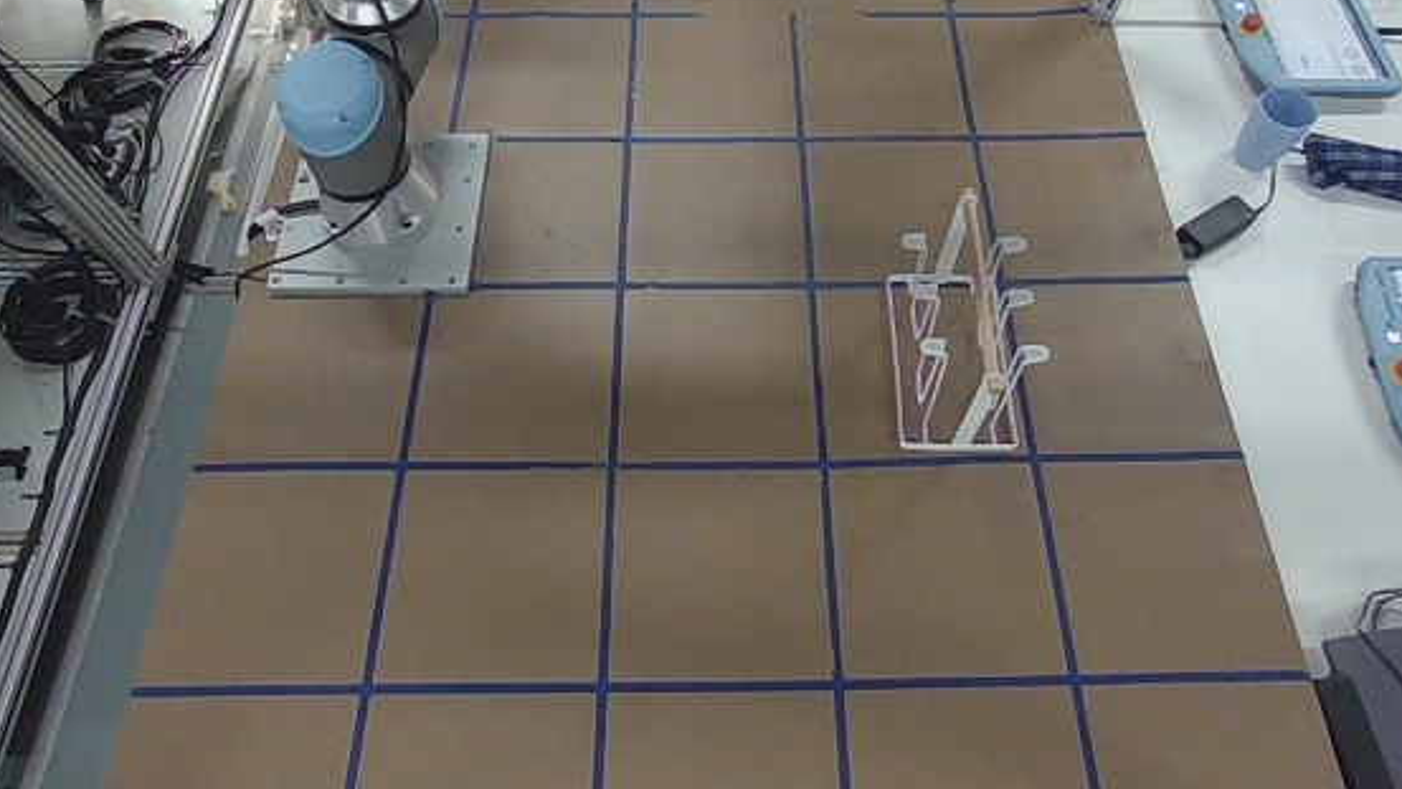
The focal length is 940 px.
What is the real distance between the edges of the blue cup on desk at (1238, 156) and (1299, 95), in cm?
11.4
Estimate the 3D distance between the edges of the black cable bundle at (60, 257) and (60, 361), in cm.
23.1
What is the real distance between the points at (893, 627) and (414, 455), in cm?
56.4
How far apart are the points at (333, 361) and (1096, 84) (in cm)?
110.4
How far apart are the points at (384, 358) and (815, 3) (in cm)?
83.0
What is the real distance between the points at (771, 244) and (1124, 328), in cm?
44.7
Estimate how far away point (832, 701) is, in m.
0.937
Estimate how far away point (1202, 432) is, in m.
1.076
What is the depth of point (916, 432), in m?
1.076
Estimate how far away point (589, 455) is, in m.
1.070
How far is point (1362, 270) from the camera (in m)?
1.245
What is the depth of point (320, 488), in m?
1.052
